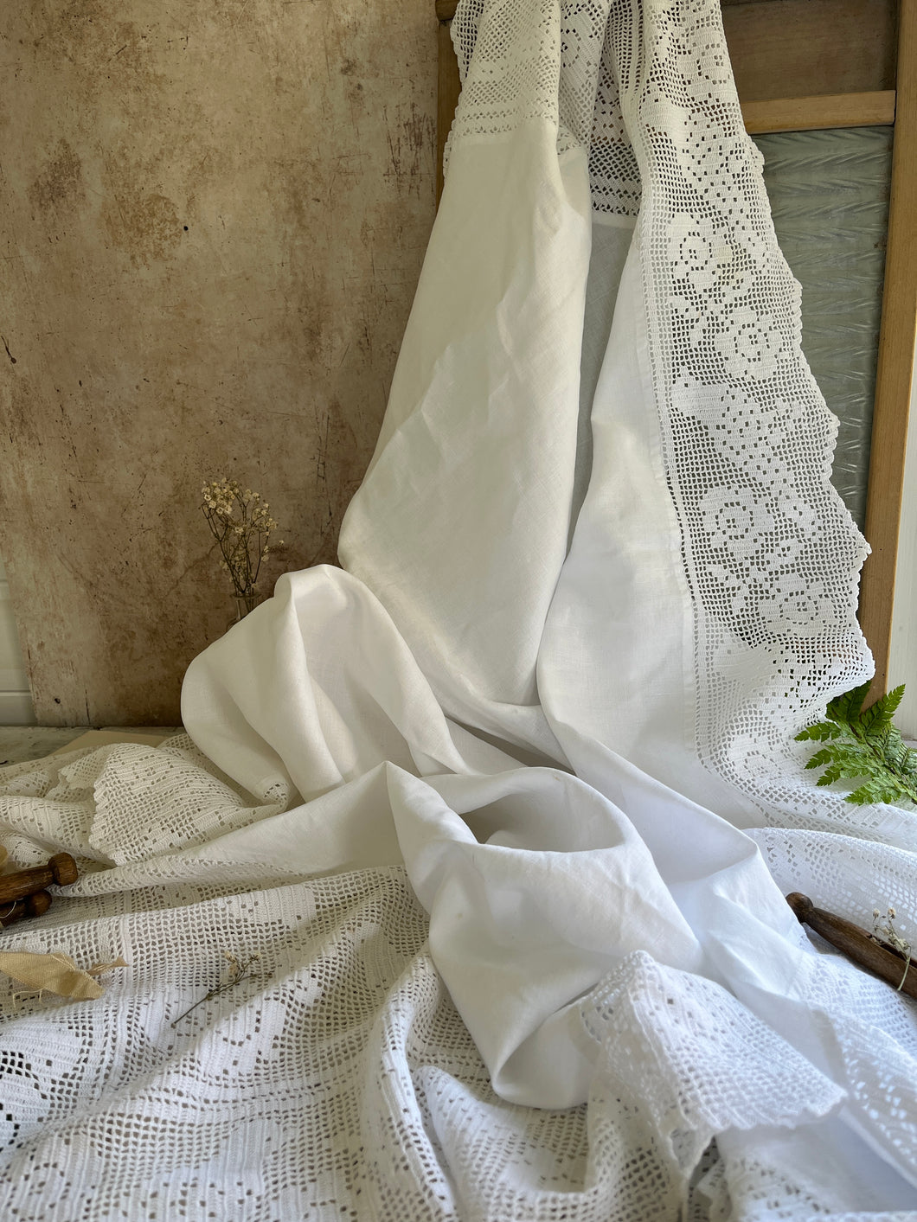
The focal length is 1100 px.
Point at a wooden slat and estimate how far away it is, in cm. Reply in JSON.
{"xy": [819, 111], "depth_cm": 70.5}
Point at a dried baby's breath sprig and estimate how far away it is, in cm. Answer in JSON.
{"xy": [240, 533], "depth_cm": 81.0}
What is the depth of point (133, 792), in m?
0.671
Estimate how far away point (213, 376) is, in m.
0.867
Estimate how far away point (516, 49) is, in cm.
70.0
